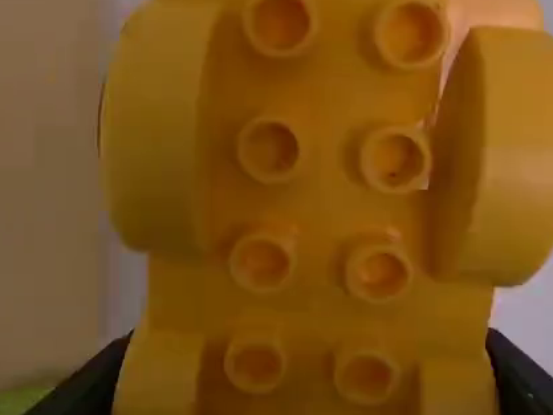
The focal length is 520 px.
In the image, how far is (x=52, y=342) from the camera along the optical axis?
23.6cm

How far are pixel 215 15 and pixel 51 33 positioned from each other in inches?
7.57

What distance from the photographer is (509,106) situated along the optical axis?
2.30 inches

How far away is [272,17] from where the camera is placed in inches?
2.58

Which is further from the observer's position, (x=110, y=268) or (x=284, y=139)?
(x=110, y=268)

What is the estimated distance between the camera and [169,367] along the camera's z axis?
0.074 metres

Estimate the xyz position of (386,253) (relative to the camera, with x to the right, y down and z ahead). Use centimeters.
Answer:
(1.5, 0.6, 7.1)

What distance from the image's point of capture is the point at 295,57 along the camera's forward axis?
6.6 cm

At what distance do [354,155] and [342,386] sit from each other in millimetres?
33

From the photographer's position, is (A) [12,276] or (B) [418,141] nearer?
(B) [418,141]

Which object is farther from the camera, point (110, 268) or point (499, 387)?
point (110, 268)

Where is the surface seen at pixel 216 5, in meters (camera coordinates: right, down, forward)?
(-0.008, -0.026, 0.065)

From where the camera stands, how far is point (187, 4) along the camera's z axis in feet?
0.219

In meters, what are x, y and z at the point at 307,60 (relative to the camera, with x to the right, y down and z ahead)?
(0.004, -0.019, 0.067)

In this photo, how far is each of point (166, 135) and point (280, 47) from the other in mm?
19

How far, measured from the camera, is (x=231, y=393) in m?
0.079

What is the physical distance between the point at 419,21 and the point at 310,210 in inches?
1.13

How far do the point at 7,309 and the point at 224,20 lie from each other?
0.703ft

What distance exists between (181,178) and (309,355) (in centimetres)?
3.3

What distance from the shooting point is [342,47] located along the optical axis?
6.7 cm

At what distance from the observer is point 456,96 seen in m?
0.064
